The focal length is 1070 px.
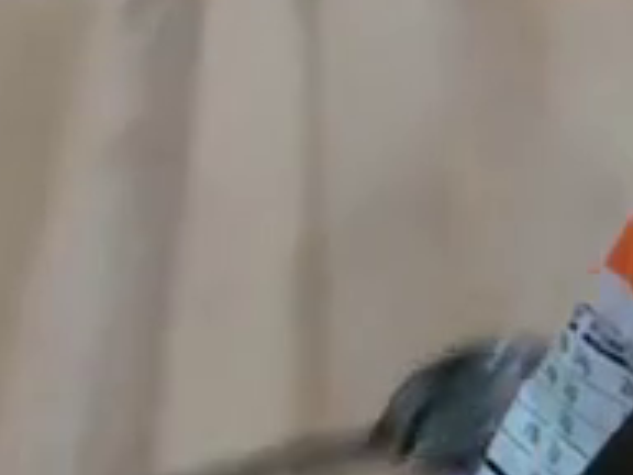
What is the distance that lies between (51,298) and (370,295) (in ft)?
0.329

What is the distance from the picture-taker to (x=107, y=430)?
332mm

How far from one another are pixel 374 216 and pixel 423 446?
0.101m

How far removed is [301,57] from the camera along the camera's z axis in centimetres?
45.5

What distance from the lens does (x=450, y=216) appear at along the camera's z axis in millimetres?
383

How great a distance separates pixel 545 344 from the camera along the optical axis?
336 mm

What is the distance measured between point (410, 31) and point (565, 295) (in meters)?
0.163

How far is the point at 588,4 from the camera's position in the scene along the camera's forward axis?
1.540 ft

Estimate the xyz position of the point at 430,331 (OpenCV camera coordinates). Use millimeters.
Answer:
(37, 30, 345)

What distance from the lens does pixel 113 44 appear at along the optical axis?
468mm

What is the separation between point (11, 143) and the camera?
0.428 m

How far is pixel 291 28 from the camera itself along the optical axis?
1.544 feet

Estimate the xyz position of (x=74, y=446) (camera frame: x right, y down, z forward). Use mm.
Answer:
(-65, 60, 329)

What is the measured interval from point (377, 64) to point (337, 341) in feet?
0.485

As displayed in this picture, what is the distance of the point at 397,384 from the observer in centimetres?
33.1

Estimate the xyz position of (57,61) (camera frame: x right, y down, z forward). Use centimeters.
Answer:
(-9.7, -7.0, 46.2)
